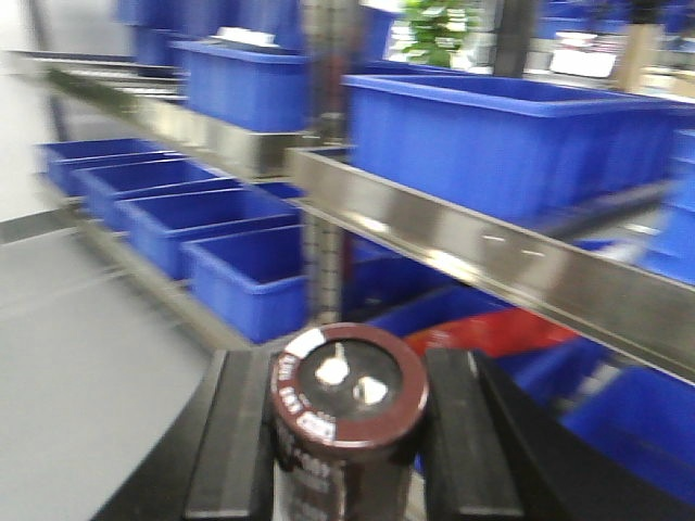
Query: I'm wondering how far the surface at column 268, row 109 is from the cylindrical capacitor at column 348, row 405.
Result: Roughly 1.08 metres
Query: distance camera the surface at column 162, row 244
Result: Roughly 1.67 metres
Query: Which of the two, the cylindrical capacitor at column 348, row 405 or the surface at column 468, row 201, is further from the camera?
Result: The surface at column 468, row 201
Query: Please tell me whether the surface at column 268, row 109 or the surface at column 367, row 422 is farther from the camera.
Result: The surface at column 268, row 109
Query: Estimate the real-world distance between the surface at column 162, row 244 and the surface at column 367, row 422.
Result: Roughly 1.67 metres
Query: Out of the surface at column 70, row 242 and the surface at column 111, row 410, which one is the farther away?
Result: The surface at column 70, row 242
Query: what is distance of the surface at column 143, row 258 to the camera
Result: Roughly 1.79 metres
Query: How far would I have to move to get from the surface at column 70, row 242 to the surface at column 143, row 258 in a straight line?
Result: Roughly 1.23 metres
